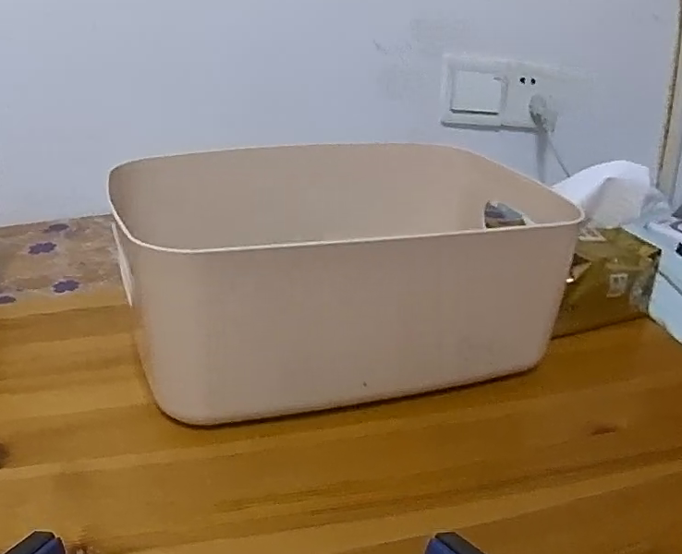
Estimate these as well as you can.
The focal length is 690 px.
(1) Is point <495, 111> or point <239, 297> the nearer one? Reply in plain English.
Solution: Point <239, 297>, by the look of it.
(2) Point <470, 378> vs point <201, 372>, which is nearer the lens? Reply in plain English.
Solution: I'd say point <201, 372>.
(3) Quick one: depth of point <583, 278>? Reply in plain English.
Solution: It's roughly 51.0 centimetres from the lens.
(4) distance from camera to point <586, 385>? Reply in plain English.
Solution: Roughly 46.7 centimetres.
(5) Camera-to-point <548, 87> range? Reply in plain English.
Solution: Around 86.2 centimetres.
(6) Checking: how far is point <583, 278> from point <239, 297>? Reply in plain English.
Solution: They're about 28.9 centimetres apart.
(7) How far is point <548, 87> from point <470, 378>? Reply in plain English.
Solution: ~56.0 centimetres
